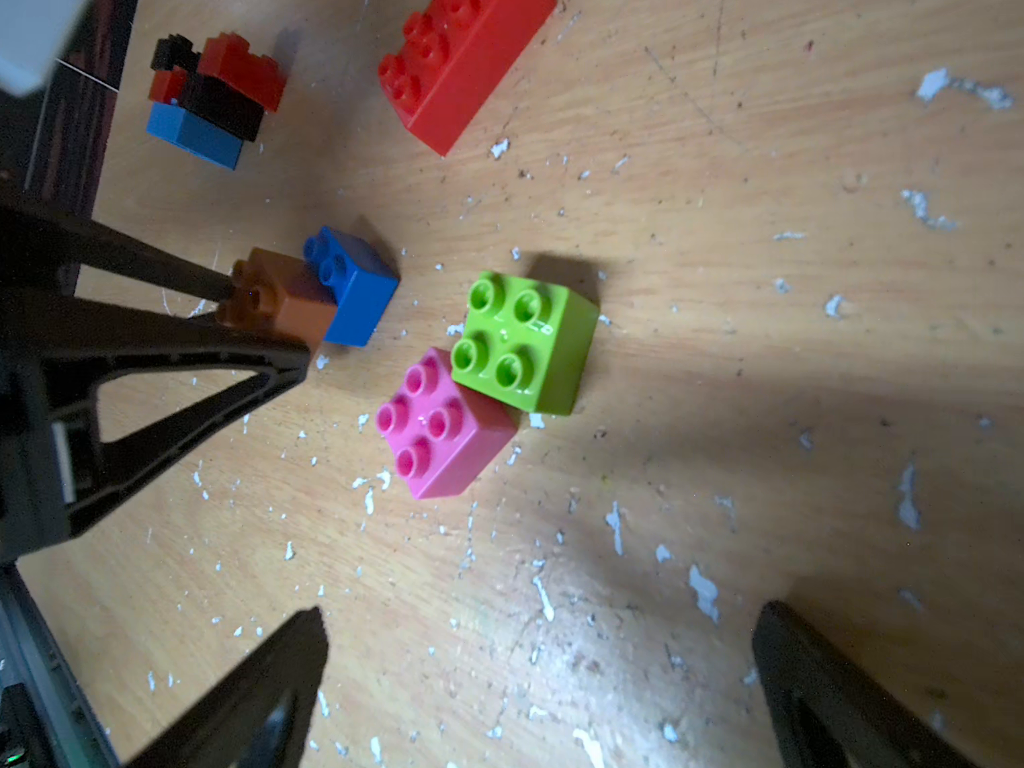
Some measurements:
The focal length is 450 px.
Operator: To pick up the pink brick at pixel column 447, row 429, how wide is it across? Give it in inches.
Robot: Around 1.4in.
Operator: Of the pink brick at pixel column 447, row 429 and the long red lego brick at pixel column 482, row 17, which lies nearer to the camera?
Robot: The pink brick.
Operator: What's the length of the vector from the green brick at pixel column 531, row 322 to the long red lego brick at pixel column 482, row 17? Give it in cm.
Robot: Around 10.4cm.
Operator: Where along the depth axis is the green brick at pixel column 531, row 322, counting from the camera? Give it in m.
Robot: Around 0.113m.
